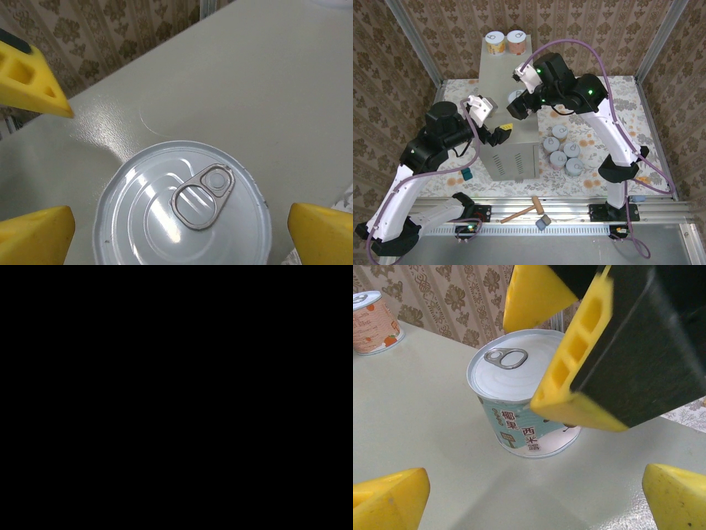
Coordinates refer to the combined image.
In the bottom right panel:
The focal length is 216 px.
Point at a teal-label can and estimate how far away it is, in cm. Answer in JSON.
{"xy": [518, 402], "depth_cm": 11.9}
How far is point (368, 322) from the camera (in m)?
0.29
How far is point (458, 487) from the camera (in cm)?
15.0
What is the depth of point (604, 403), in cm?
7.4
